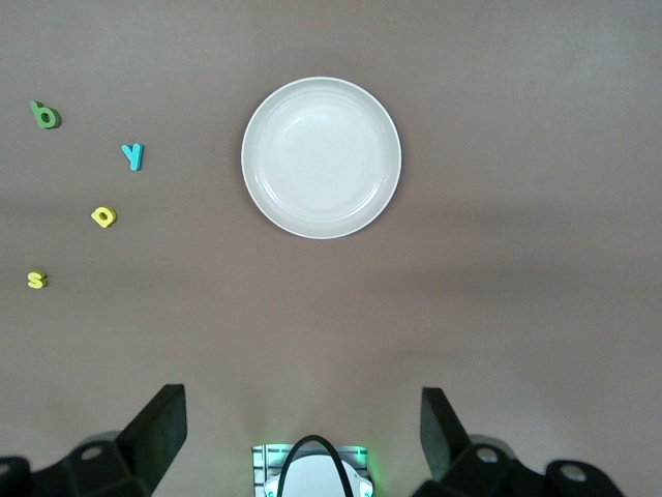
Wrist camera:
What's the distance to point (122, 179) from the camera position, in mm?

525 millimetres

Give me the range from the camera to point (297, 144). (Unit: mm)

508 millimetres

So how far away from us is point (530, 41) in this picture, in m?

0.475 metres

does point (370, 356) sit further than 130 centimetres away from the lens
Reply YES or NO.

NO

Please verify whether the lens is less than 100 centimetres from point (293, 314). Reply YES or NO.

YES

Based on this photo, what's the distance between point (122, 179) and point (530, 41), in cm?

54.0 centimetres

